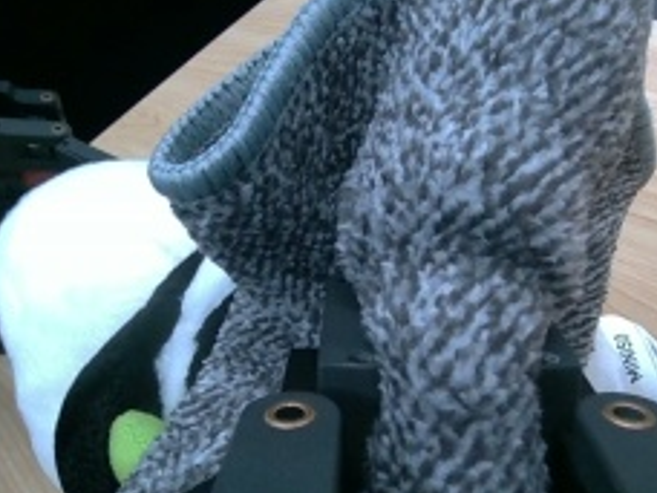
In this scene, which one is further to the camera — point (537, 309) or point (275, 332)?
point (275, 332)

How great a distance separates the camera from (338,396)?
2.90 inches

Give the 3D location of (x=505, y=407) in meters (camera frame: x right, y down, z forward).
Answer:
(0.019, 0.017, 0.065)

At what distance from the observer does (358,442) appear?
7.3 centimetres

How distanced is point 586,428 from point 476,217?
0.026 metres

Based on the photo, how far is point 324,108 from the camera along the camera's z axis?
89 mm

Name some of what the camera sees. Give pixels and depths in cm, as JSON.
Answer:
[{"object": "sock", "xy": [453, 194], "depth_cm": 7.0}]

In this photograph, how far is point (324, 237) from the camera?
9.7cm

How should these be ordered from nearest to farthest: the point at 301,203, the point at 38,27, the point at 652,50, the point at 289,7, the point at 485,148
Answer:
1. the point at 485,148
2. the point at 301,203
3. the point at 652,50
4. the point at 289,7
5. the point at 38,27

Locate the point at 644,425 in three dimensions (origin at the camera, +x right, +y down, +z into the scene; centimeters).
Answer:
(3.5, 2.0, 6.6)

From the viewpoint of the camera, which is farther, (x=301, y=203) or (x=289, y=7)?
(x=289, y=7)

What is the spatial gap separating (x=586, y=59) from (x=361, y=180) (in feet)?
0.098

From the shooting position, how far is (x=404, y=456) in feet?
0.218

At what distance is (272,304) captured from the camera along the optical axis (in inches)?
3.93

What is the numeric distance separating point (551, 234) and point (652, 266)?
212 mm

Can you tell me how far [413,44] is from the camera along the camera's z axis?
0.080 m

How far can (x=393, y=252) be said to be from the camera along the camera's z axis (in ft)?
0.243
